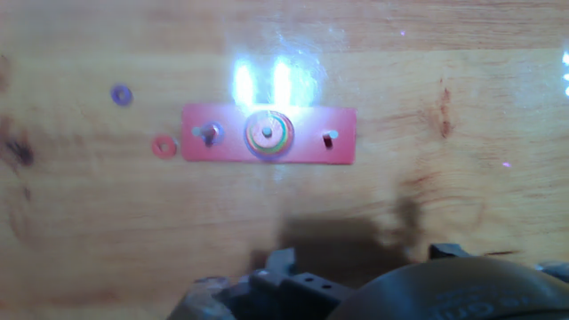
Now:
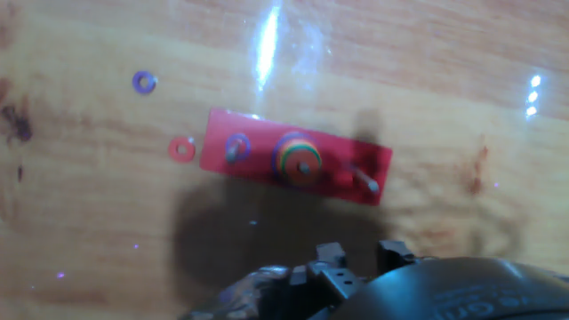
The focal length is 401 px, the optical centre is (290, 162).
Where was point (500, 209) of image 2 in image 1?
[477, 146]
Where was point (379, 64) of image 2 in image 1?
[326, 35]
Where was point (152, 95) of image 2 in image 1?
[130, 105]
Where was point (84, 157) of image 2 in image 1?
[80, 170]
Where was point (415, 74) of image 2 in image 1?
[362, 36]
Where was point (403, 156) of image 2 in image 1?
[368, 113]
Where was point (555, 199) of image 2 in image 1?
[530, 126]
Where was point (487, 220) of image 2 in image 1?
[466, 160]
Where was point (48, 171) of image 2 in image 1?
[52, 188]
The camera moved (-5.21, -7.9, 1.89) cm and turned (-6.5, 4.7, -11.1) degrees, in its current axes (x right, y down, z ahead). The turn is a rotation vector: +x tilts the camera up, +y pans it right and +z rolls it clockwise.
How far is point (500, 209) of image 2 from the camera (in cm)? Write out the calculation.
In image 1: (477, 146)
Lens distortion: small
Without the rotation = (477, 146) rotated by (6.5, -4.7, 11.1) degrees = (443, 134)
Disparity in y = 134 - 209 = -75 px
Pixels from centre = 134 - 162 = -28 px
Depth = (focal length * move down - pixels from centre * move ahead) / disparity = (401 * (-7.9) - (-28) * 1.89) / (-75) = (-3167.9 - (-52.92)) / (-75) = -3114.98 / (-75) = 41.5 cm
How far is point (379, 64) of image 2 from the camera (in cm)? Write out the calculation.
In image 1: (326, 35)
Lens distortion: small
Without the rotation = (326, 35) rotated by (6.5, -4.7, 11.1) degrees = (323, -9)
Disparity in y = -9 - 64 = -73 px
Pixels from centre = -9 - 162 = -171 px
Depth = (focal length * move down - pixels from centre * move ahead) / disparity = (401 * (-7.9) - (-171) * 1.89) / (-73) = (-3167.9 - (-323.19)) / (-73) = -2844.71 / (-73) = 39.0 cm
